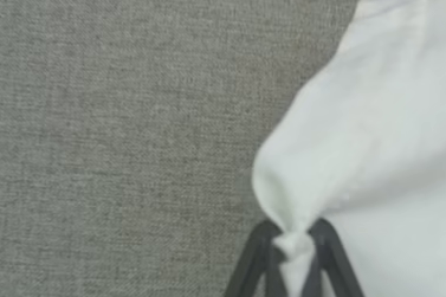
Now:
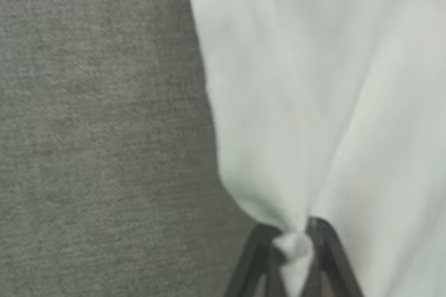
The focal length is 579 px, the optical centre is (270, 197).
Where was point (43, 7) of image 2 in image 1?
hidden
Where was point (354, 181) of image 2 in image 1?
out of view
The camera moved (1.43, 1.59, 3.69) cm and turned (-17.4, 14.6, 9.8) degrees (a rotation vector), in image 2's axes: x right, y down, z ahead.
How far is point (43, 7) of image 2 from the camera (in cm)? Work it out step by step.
In image 1: hidden, so can't triangulate
Depth by eye ≈ 13.3 cm
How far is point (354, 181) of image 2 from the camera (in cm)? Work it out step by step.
In image 1: out of view, so can't triangulate
Depth by eye ≈ 14.2 cm
